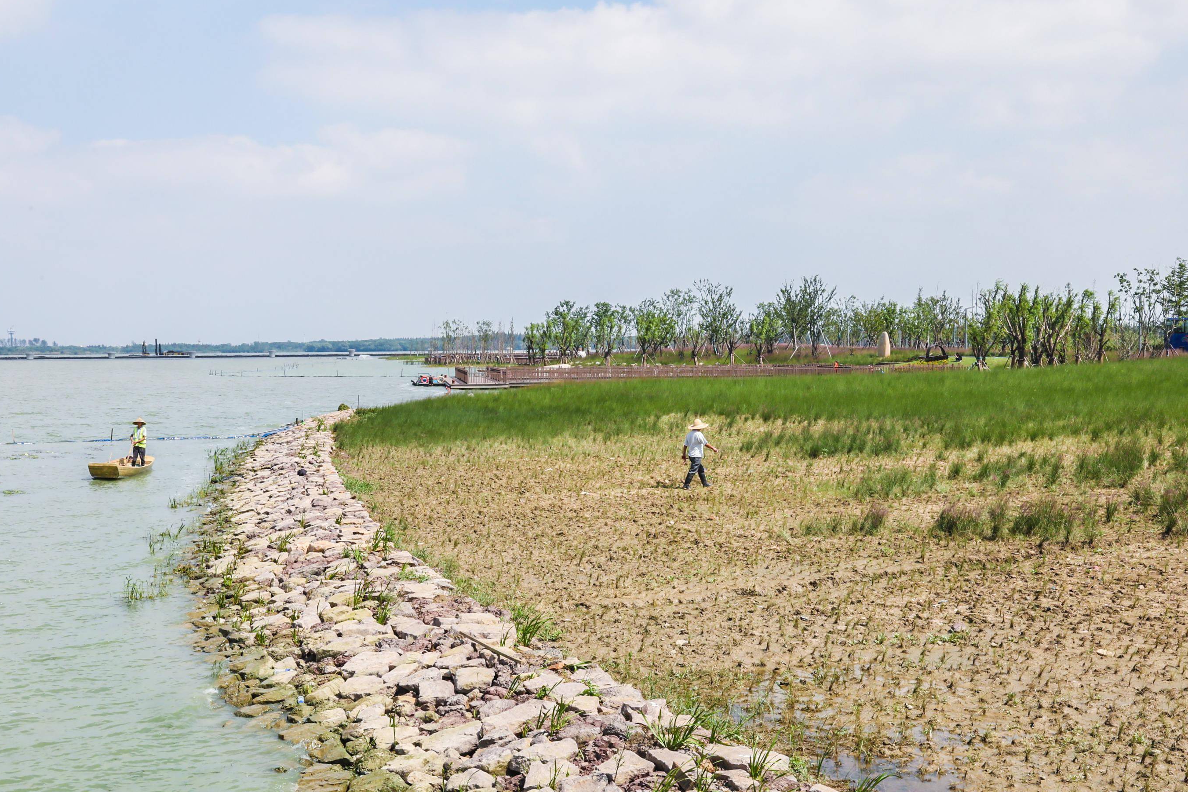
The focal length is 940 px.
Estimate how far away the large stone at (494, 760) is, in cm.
711.3
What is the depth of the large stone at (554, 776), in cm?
673.0
